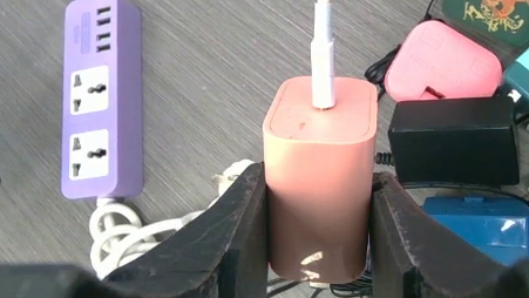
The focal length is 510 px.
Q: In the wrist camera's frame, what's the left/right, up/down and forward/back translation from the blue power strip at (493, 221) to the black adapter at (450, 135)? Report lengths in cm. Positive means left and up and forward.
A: 1.4, 4.2, 3.1
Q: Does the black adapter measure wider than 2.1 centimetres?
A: Yes.
